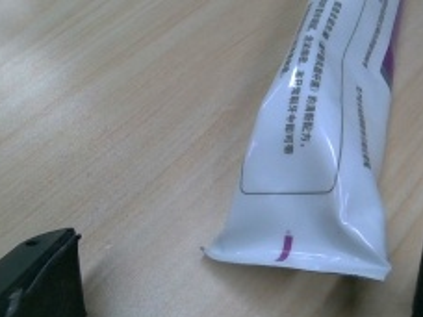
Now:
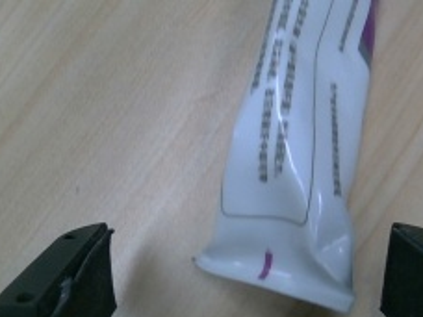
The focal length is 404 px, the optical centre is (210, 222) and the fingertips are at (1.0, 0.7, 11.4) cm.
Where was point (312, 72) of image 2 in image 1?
[340, 70]
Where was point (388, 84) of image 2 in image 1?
[407, 117]
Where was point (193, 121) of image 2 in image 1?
[217, 128]
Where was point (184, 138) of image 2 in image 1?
[205, 141]
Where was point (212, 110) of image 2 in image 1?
[236, 121]
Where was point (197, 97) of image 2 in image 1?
[222, 110]
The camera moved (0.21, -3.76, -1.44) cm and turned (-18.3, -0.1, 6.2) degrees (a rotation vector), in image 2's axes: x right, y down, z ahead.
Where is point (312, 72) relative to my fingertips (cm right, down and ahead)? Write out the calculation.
Same point in image 1: (340, 70)
Lens distortion: small
With the camera's turn undone = (340, 70) rotated by (18.3, 0.1, -6.2) degrees = (339, -122)
Disparity in y = -122 - 72 = -194 px
Pixels from centre = -122 - 222 = -344 px
Depth = (focal length × move down - pixels from centre × move ahead) / disparity = (404 × (-3.76) - (-344) × (-1.44)) / (-194) = (-1519.04 - 495.36) / (-194) = -2014.4 / (-194) = 10.4 cm
Right of the camera = (x - centre x) × depth / focal length = (312 - 210) × 10.4 / 404 = 2.6 cm
Down from the camera = (y - centre y) × depth / focal length = (72 - 222) × 10.4 / 404 = -3.9 cm
Offset = (right, down, depth) - fingertips = (2.6, -3.9, 10.4) - (1.0, 0.7, 11.4) = (1.6, -4.6, -1.0) cm
If I closed now, would that point be between the fingertips? no
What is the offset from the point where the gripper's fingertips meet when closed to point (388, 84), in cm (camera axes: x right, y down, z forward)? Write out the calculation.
Same point in image 1: (407, 117)
Lens distortion: small
With the camera's turn undone = (407, 117) rotated by (18.3, 0.1, -6.2) degrees = (418, -65)
Disparity in y = -65 - 84 = -149 px
Pixels from centre = -65 - 222 = -287 px
Depth = (focal length × move down - pixels from centre × move ahead) / disparity = (404 × (-3.76) - (-287) × (-1.44)) / (-149) = (-1519.04 - 413.28) / (-149) = -1932.32 / (-149) = 13.0 cm
Right of the camera = (x - centre x) × depth / focal length = (388 - 210) × 13.0 / 404 = 5.7 cm
Down from the camera = (y - centre y) × depth / focal length = (84 - 222) × 13.0 / 404 = -4.4 cm
Offset = (right, down, depth) - fingertips = (5.7, -4.4, 13.0) - (1.0, 0.7, 11.4) = (4.7, -5.1, 1.6) cm
If I closed now, would that point be between the fingertips? no
